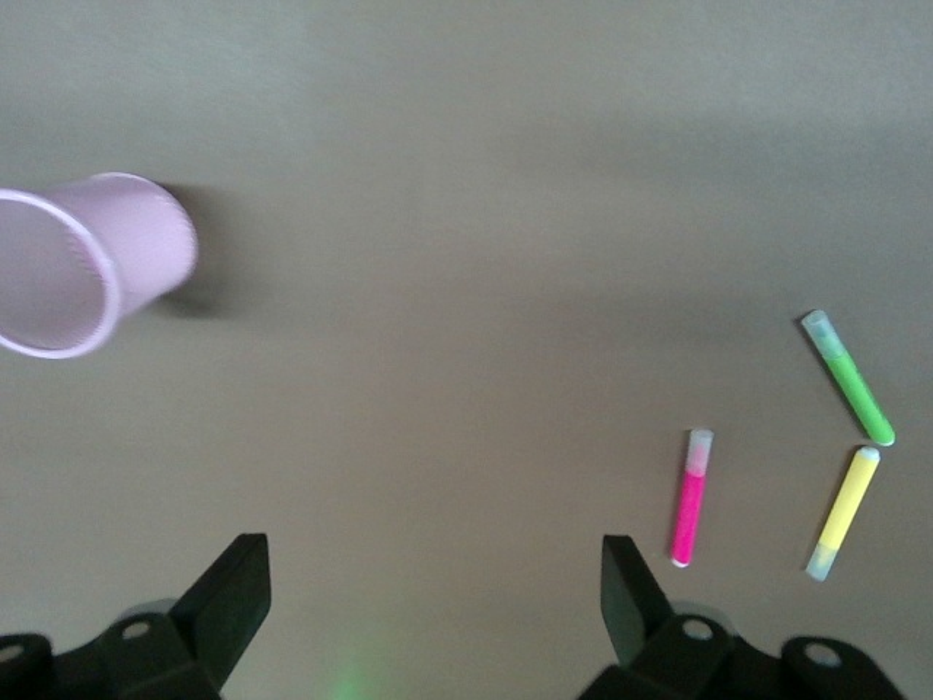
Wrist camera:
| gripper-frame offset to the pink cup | left: 0.18 m, then up: 0.11 m, then forward: 0.13 m |
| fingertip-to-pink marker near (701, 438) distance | 0.33 m |
